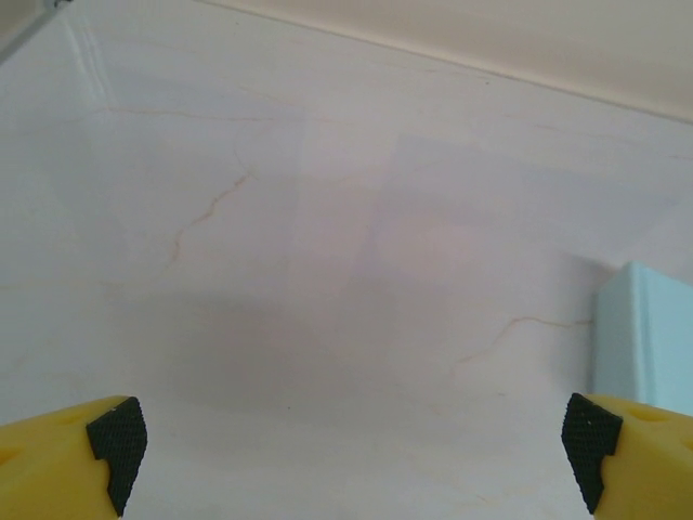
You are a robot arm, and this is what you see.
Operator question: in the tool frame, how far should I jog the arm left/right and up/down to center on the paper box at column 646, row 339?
To center the paper box at column 646, row 339 on the tool axis, the gripper moves 169 mm to the right and 74 mm down.
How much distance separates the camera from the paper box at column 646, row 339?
Relative to the camera, the paper box at column 646, row 339 sits at a depth of 241 mm.
